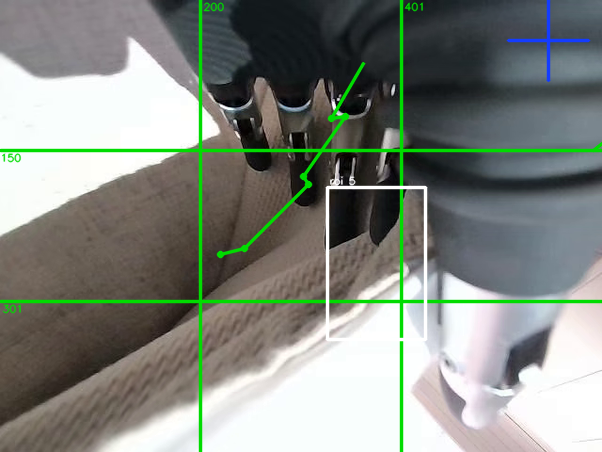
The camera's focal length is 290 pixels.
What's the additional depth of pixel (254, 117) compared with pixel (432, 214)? about 2.2 inches
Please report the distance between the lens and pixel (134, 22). about 5.1 inches
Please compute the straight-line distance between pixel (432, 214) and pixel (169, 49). about 5.6 inches
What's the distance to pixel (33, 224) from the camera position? about 4.8 inches
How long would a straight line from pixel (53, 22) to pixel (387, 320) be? about 6.7 inches
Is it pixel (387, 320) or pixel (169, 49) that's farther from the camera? pixel (169, 49)
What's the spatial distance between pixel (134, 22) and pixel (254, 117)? about 2.8 inches
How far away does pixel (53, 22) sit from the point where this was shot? about 4.6 inches
